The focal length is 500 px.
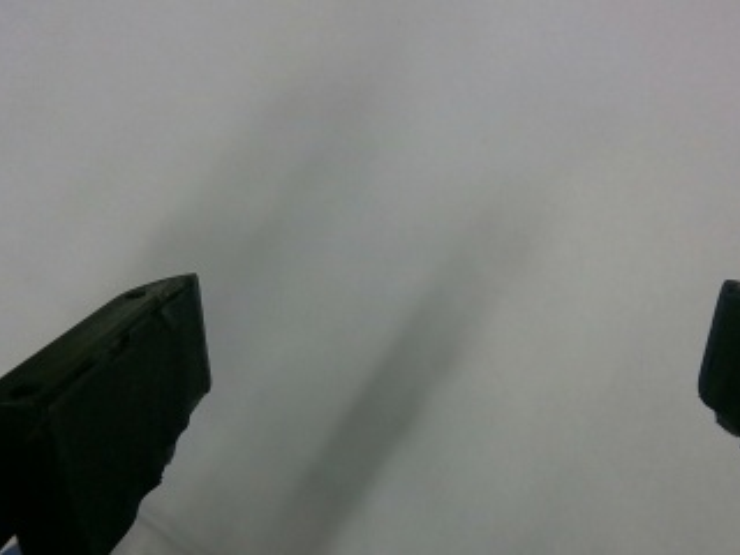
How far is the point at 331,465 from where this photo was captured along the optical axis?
0.193m

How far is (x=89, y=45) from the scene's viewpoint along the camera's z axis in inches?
8.94

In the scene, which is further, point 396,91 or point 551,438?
point 396,91

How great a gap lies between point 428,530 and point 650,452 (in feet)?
0.301

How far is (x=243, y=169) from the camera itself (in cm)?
21.4

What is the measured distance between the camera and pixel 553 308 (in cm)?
19.8

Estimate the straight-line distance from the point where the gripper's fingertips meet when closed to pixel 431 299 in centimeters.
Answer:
8.9

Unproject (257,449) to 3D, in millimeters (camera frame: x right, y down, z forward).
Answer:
(-43, 66, 196)

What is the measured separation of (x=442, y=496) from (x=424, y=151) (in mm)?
138

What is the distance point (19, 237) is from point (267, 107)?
114mm

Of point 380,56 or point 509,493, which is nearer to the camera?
point 509,493

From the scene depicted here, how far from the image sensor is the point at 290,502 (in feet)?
0.629

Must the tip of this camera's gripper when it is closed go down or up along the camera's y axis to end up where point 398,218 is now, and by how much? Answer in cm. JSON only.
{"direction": "up", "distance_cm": 3.2}

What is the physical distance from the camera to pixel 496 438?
0.628 feet

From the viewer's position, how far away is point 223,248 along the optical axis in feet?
0.687

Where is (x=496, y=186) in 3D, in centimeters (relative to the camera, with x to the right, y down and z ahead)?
(5.3, -3.8, 20.7)

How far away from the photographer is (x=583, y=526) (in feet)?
0.607

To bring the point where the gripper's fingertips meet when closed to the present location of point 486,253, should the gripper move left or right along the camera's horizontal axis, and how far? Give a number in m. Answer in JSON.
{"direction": "right", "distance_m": 0.030}

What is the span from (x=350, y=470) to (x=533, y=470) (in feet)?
0.231

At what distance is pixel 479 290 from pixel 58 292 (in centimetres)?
17.0

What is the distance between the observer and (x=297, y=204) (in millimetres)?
211

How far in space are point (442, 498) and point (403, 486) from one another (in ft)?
0.051

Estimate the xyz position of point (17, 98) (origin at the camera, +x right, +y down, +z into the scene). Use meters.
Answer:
(-0.150, -0.077, 0.226)

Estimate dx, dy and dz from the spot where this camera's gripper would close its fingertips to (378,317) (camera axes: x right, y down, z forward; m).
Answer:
(-0.015, 0.009, 0.089)
